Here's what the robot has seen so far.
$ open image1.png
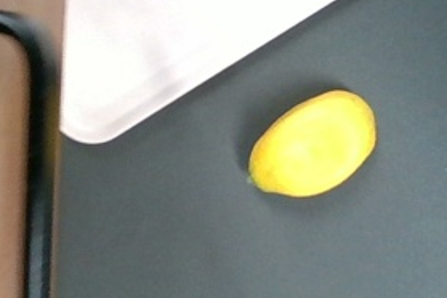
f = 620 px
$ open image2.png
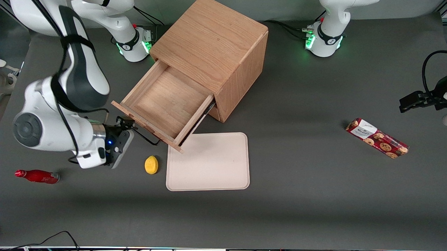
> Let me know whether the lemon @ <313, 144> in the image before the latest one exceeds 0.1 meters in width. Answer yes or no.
No
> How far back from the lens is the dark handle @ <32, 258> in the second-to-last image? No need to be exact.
0.17 meters
